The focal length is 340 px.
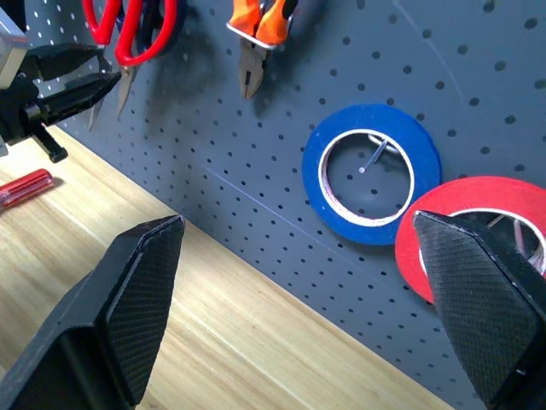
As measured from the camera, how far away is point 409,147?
0.747 feet

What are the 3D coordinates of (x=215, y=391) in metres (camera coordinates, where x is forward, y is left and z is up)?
(0.320, 0.052, -0.180)

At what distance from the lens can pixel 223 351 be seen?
1.145ft

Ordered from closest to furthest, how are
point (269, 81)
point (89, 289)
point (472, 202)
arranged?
point (89, 289)
point (472, 202)
point (269, 81)

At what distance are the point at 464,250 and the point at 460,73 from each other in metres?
0.168

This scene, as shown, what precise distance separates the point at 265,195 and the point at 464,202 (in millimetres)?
188

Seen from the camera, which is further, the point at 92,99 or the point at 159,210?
the point at 159,210

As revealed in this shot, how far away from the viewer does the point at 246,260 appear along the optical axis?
1.414 feet

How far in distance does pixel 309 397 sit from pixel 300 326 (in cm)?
7.5

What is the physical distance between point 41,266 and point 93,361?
386 mm

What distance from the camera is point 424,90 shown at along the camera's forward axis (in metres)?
0.216

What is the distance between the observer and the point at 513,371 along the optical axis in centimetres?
6.3

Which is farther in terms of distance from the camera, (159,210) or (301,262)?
(159,210)

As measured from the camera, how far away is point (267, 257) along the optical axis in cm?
40.6

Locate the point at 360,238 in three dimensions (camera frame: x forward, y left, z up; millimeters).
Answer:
(289, -78, -30)

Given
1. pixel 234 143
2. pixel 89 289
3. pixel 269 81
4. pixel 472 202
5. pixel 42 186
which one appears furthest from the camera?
pixel 42 186

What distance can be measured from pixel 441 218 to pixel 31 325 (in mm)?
384

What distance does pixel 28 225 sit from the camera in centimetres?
40.6

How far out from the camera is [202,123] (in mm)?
349

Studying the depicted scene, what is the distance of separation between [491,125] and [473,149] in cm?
1.7

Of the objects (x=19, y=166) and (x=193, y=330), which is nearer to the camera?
(x=193, y=330)

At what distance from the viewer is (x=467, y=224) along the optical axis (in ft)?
0.270

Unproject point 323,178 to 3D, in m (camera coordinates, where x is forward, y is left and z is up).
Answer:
(0.282, -0.045, 0.021)
